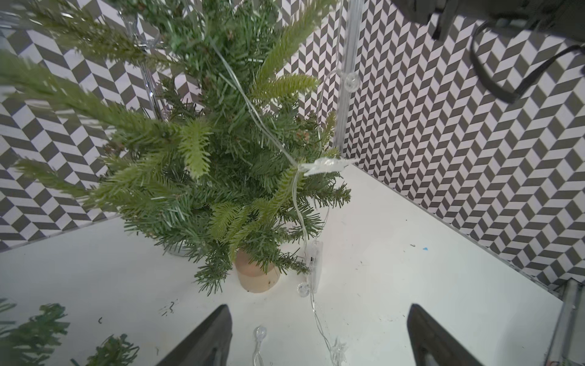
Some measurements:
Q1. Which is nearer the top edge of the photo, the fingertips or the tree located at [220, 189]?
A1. the tree located at [220, 189]

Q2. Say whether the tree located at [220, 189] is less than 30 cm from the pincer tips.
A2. yes

